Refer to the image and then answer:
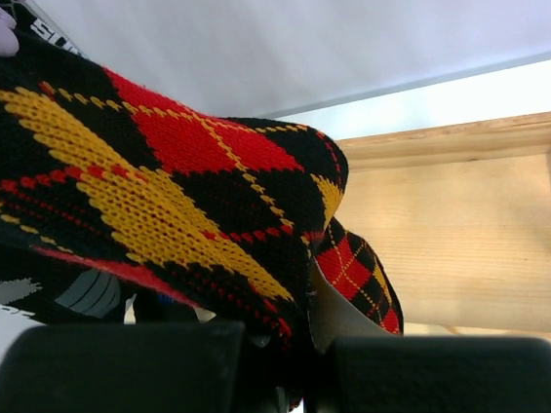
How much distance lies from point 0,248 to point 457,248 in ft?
1.250

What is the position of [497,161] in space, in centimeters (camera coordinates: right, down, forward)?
(24.4, -5.0, 40.6)

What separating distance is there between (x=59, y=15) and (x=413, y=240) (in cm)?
60.7

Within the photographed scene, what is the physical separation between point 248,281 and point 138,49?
2.047 ft

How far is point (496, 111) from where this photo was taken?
0.450 m

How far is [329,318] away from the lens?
0.082m

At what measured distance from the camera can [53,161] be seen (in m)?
0.071

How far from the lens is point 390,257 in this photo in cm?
40.0

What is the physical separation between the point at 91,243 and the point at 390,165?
0.428 metres

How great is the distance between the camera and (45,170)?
0.070 meters

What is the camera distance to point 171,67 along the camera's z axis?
2.042 feet

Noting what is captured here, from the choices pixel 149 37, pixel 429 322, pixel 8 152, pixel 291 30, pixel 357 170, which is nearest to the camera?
pixel 8 152

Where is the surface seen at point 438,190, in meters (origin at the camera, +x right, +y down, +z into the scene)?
(0.183, -0.018, 0.418)

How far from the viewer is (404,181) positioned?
1.456 ft

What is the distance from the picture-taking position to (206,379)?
0.032 metres

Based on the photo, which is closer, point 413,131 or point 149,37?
point 413,131

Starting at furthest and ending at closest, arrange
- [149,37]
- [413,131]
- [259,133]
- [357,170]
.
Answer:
1. [149,37]
2. [357,170]
3. [413,131]
4. [259,133]

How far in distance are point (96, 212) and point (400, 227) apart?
1.257 ft

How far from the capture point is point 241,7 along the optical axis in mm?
515

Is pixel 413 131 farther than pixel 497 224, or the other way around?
pixel 413 131

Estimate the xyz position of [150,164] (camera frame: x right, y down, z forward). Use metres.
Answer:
(-0.027, -0.009, 0.082)

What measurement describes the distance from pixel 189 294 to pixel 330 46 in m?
0.531

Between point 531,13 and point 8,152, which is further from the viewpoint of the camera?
point 531,13
